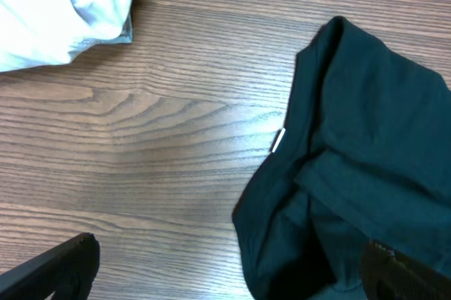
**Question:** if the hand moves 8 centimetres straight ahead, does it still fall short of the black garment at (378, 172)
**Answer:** Yep

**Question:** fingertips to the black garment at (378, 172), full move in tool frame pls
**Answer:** 6 inches to the right, 3 inches down, 7 inches forward

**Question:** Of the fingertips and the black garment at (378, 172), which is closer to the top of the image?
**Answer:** The black garment at (378, 172)

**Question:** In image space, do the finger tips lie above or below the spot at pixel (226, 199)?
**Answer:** Below

